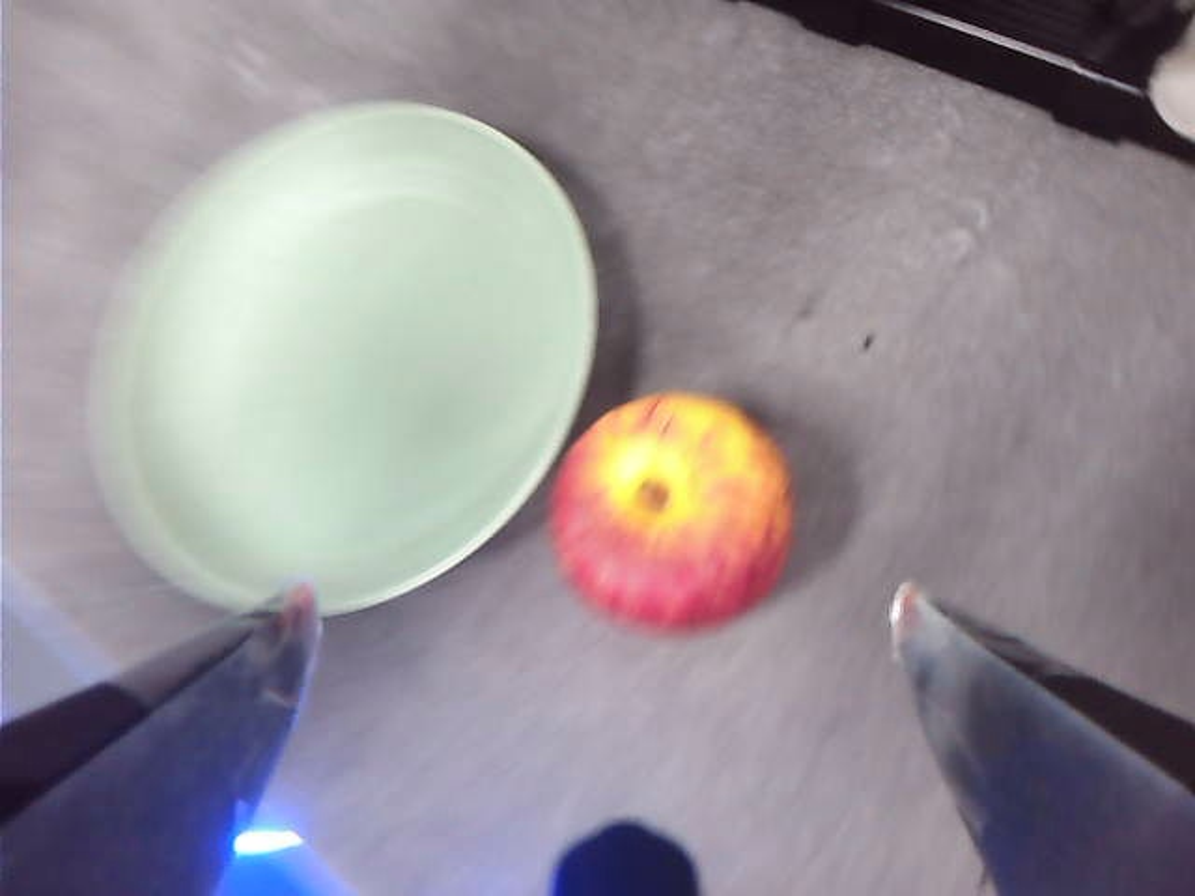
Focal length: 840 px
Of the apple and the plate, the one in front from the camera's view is the apple.
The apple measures 69 mm across.
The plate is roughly 225 mm across.
